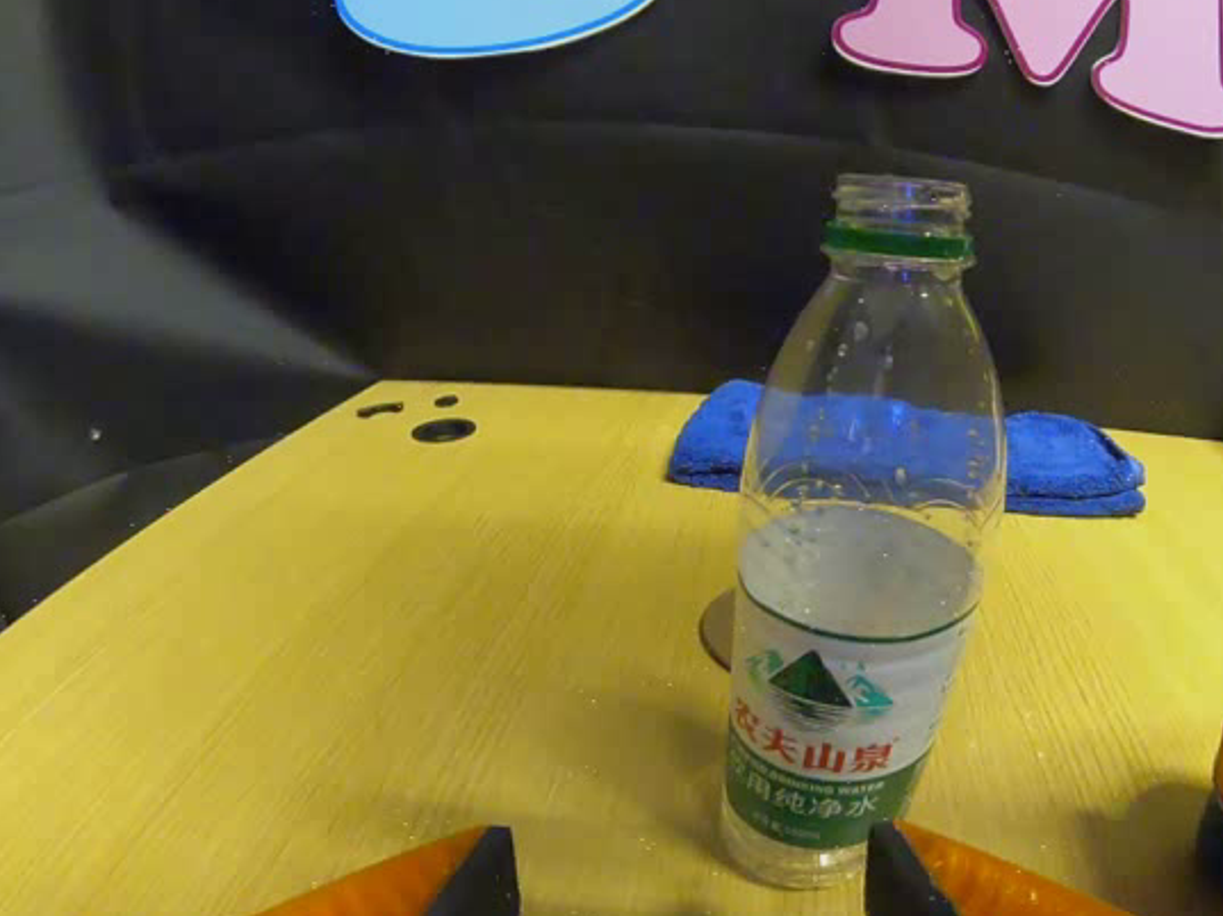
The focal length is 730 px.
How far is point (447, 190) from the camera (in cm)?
51.9
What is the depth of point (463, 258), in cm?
55.9
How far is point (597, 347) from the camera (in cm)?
60.2
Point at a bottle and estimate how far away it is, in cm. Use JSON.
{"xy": [871, 500], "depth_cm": 14.6}
